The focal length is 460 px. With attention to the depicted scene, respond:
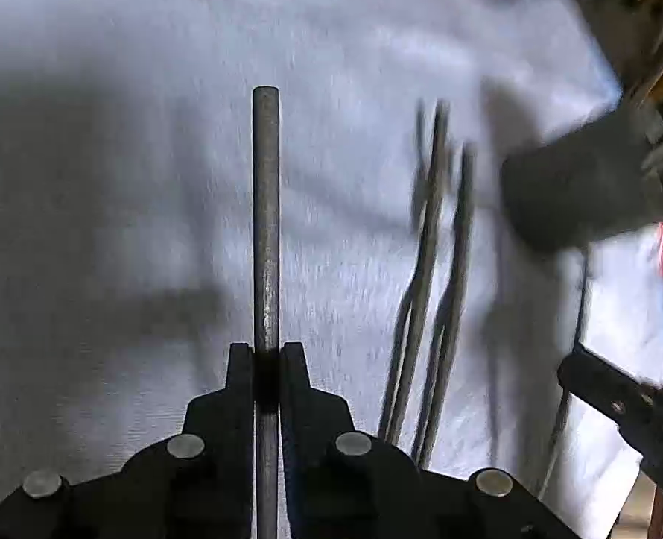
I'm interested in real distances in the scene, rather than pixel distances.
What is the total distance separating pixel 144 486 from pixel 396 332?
0.152m

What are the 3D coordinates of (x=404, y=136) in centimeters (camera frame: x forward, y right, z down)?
(23.0, 3.9, -6.8)

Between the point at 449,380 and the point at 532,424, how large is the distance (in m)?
0.087

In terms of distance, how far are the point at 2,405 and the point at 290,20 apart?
0.213 metres

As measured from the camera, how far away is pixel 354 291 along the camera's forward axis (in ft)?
0.639

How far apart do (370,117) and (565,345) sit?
201 millimetres

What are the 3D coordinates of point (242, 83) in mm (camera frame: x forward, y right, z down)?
(185, -37, -80)

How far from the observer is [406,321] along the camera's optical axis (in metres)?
0.207

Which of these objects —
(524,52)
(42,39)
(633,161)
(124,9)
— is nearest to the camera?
(42,39)

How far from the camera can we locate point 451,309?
0.731ft

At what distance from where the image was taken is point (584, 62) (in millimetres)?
429

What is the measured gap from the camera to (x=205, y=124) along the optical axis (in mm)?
172

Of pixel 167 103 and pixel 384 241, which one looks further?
pixel 384 241

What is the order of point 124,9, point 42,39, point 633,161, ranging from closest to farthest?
1. point 42,39
2. point 124,9
3. point 633,161

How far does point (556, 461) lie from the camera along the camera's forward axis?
268 millimetres

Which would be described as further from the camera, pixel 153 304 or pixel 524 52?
pixel 524 52

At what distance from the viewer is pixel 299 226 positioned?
7.34 inches

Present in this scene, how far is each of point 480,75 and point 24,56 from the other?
277 millimetres

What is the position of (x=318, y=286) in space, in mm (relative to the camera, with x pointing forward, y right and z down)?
(186, -5, 7)

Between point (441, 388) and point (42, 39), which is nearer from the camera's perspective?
point (42, 39)

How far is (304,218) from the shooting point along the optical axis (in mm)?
188

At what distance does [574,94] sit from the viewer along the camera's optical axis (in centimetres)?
38.2

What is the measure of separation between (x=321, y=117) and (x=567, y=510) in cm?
31.6
